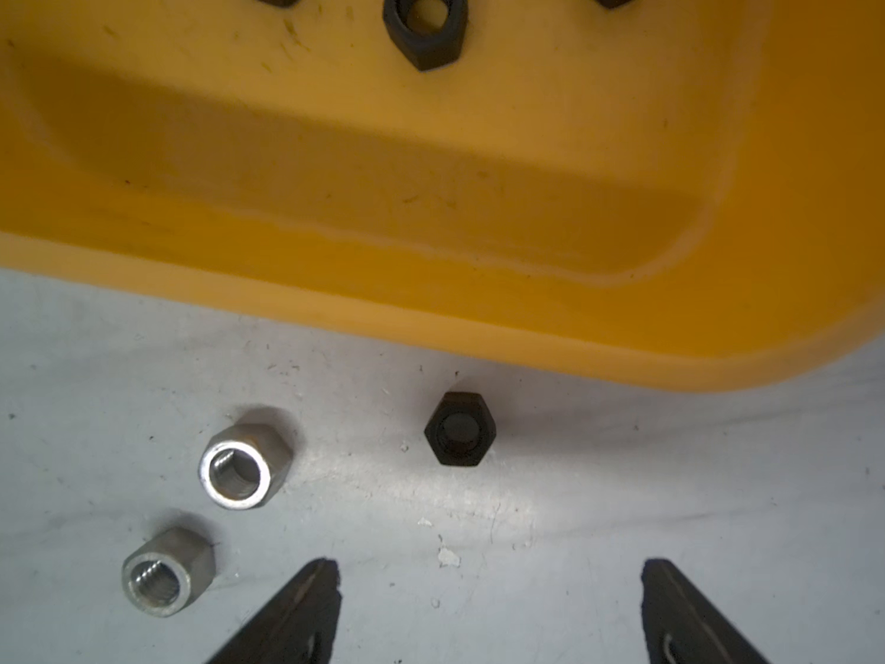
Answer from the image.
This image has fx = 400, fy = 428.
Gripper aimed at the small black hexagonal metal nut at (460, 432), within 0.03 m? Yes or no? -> Yes
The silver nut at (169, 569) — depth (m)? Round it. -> 0.14
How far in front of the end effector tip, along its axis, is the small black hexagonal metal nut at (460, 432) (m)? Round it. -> 0.05
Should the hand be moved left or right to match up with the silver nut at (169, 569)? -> left
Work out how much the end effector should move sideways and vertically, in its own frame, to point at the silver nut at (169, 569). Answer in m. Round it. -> 0.11 to the left and 0.04 down
